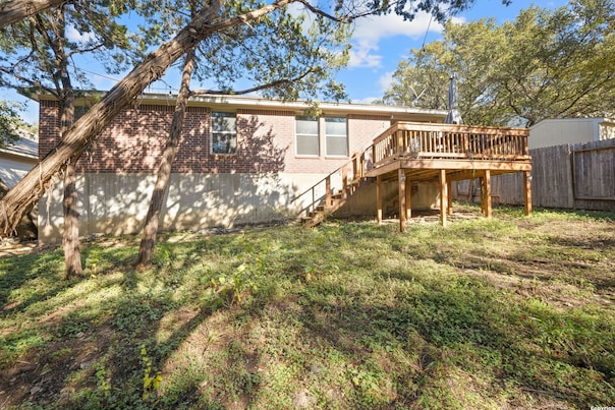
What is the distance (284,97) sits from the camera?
774 centimetres

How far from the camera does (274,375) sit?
6.89 feet

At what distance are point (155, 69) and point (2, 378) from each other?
10.1ft

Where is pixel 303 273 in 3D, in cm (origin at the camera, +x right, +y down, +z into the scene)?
(-5, 105, 407)

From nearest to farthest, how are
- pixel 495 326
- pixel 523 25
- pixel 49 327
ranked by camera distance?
pixel 495 326 < pixel 49 327 < pixel 523 25

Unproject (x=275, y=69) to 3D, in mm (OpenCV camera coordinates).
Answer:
(-863, -3674, 7032)

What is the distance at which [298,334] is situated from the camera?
2.60 metres

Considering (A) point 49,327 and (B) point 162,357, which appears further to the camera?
(A) point 49,327

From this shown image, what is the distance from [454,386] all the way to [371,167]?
362 inches

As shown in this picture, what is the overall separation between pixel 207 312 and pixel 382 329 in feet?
6.53

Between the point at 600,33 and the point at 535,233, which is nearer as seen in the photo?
the point at 535,233

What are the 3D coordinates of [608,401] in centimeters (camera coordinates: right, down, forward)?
(198, 129, 174)

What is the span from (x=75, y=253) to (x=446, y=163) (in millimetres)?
8221

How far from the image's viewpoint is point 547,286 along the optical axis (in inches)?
130

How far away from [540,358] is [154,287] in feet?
15.0

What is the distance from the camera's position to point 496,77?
17.3 m

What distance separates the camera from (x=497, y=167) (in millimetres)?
7112

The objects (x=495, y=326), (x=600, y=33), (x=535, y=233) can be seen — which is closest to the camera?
(x=495, y=326)

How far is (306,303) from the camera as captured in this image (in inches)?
125

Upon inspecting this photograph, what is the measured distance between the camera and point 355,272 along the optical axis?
158 inches

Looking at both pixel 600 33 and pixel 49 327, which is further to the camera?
pixel 600 33

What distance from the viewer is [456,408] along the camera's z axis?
173cm

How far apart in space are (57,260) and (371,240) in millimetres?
6865
